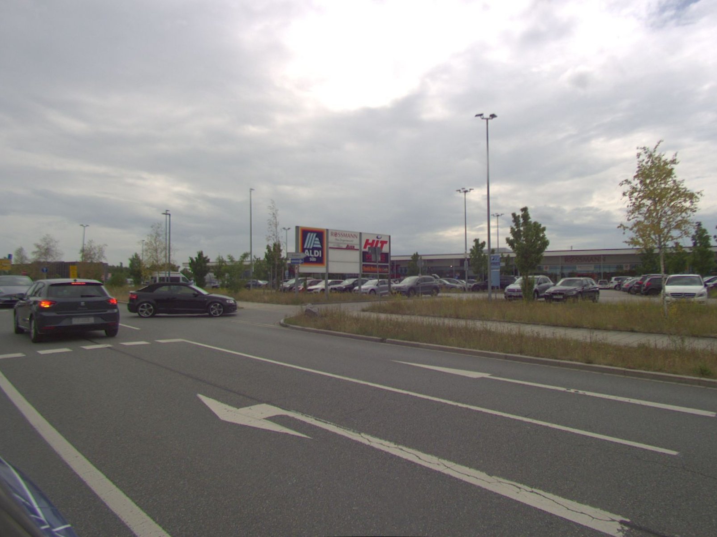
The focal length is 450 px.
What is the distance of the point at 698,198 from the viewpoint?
12.7 metres

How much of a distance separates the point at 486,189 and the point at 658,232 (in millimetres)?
12954

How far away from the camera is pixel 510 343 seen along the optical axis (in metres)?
9.45

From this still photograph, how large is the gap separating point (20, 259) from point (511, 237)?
3147 inches

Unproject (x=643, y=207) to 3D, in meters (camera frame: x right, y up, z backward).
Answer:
(9.05, 1.88, -13.78)

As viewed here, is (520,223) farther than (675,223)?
Yes

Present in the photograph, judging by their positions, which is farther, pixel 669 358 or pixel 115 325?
pixel 115 325

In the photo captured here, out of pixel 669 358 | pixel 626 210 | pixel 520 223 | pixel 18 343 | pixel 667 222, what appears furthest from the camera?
pixel 520 223

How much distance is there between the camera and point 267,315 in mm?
19848

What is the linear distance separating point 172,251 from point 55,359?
137ft

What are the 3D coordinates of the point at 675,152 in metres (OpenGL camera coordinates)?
(9.29, 3.30, -12.68)

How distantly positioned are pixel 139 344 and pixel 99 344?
840 mm

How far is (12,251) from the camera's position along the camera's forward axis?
199ft

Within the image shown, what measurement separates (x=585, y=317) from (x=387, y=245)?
17.6 meters

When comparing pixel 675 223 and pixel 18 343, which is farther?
pixel 675 223

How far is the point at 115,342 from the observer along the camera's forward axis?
10.6m

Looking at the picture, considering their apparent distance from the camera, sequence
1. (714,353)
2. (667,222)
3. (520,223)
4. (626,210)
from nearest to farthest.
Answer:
(714,353), (667,222), (626,210), (520,223)

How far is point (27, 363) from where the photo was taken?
7.96m

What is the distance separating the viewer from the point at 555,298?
76.6 ft

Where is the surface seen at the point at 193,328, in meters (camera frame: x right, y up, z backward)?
(-5.30, -1.88, -14.69)

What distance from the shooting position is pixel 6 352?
908 cm

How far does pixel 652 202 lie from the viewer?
13924 millimetres

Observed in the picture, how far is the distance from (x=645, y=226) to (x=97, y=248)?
209 ft
